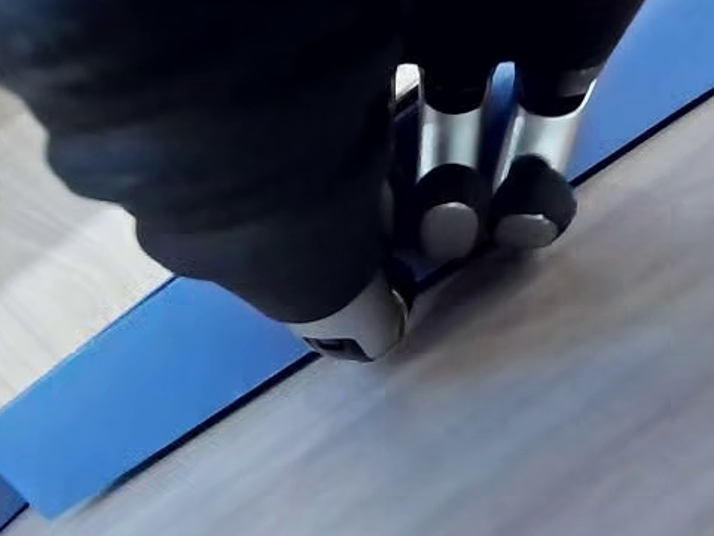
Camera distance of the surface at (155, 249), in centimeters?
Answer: Somewhere near 7.7 cm.
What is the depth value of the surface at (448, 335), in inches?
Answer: 4.0 in.
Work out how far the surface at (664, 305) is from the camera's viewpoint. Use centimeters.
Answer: Close to 6.9 cm.
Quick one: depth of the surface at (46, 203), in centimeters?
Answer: It's roughly 36.6 cm from the lens.
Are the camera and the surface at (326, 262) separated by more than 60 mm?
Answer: yes
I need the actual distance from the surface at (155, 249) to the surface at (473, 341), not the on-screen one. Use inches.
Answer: Looks like 2.6 in.
